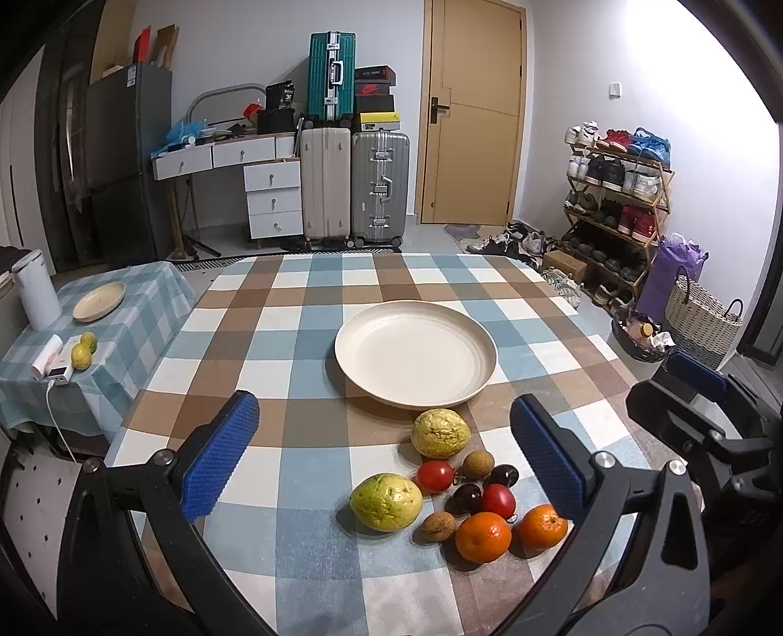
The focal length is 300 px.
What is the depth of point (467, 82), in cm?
190.2
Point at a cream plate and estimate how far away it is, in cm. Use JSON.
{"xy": [416, 350], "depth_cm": 38.7}
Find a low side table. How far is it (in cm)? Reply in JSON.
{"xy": [142, 293], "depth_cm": 64.8}
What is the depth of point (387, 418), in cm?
29.7
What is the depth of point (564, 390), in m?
0.325
